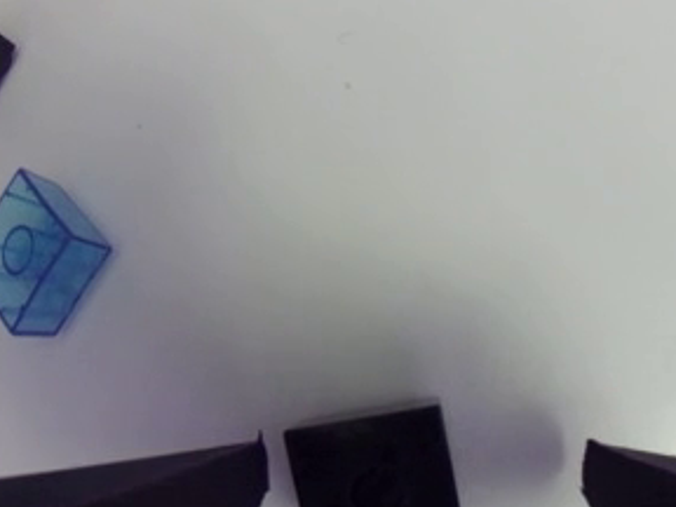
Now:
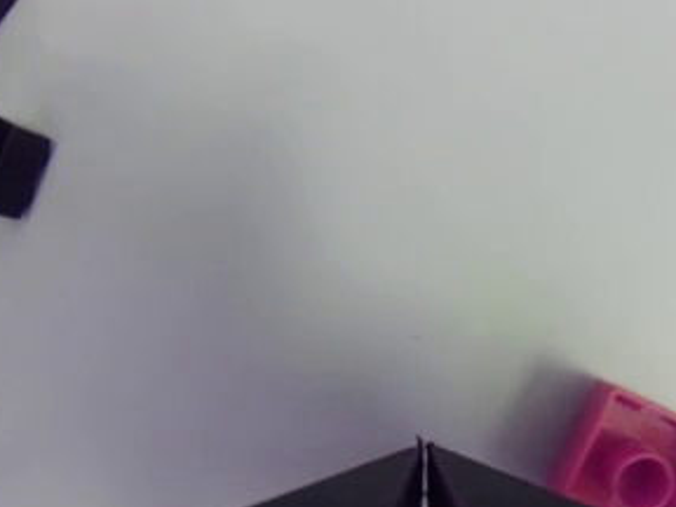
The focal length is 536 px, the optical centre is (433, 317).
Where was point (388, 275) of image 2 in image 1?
out of view
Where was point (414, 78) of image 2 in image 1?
[494, 371]
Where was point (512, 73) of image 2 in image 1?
[599, 383]
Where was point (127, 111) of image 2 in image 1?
[127, 302]
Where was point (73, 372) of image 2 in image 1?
out of view
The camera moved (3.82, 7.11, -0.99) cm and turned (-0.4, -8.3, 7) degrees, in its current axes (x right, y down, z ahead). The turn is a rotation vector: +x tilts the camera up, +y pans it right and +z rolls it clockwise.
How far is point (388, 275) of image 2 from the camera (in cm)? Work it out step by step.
Match in image 1: out of view, so can't triangulate
Estimated depth ≈ 12.9 cm
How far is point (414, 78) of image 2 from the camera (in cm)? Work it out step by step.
Match in image 1: (494, 371)
Lens distortion: too large to triangulate
Estimated depth ≈ 13.0 cm
